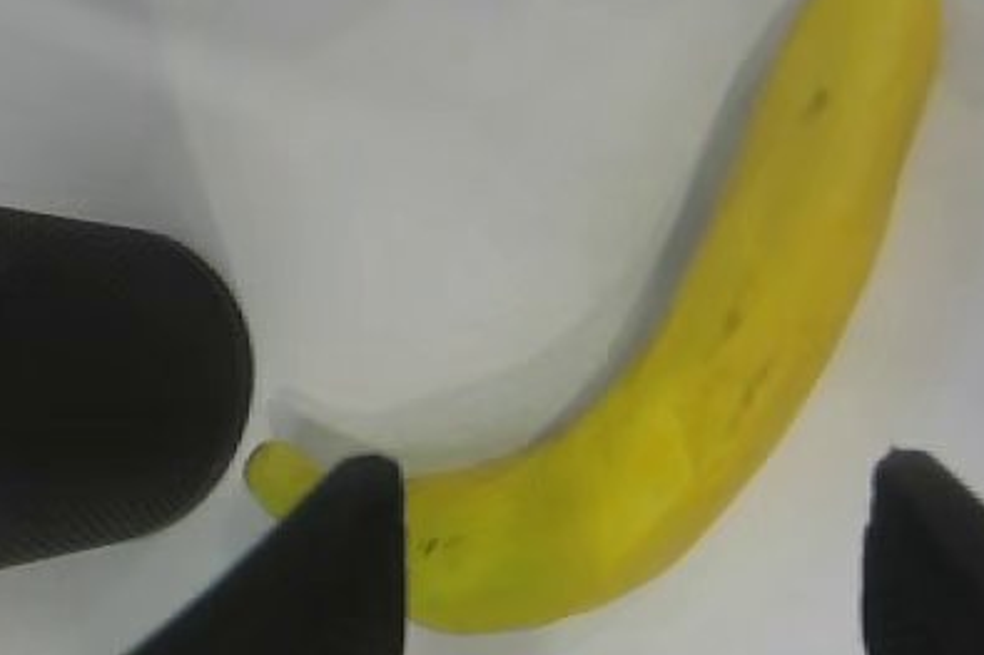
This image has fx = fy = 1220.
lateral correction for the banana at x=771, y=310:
right
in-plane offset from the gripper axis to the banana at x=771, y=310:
right by 2.9 cm and down by 3.1 cm
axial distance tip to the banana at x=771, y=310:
11.8 cm
